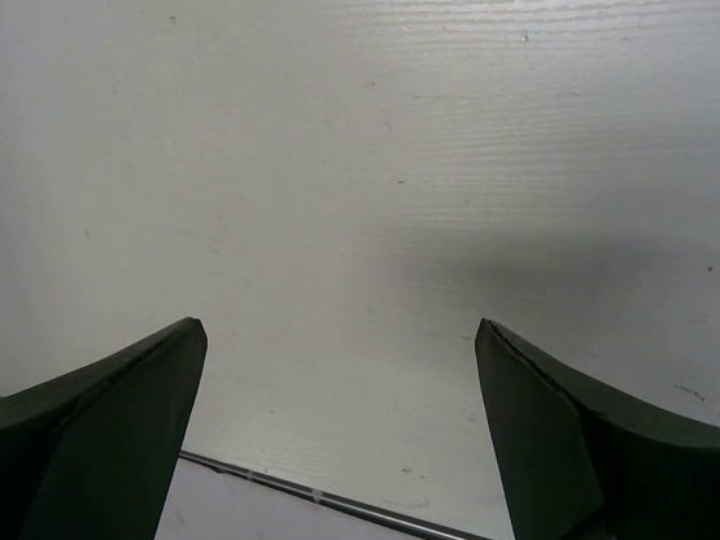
camera depth of the spot at pixel (14, 142):
0.392 m
direct distance the spot at pixel (462, 160)–the spot at pixel (383, 243):
0.066 m
sensor-to-spot at pixel (383, 243) distance:
0.293 m
